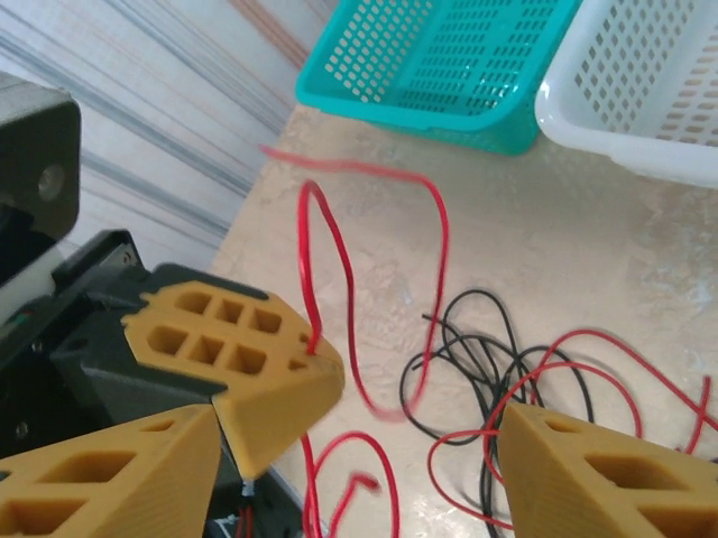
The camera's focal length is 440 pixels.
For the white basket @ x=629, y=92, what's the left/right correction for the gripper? Right 19.5 centimetres.
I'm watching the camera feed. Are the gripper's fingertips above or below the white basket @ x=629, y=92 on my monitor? Below.
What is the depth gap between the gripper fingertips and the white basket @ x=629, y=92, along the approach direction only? 27.5 centimetres.
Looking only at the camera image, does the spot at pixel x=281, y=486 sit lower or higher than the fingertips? Lower.
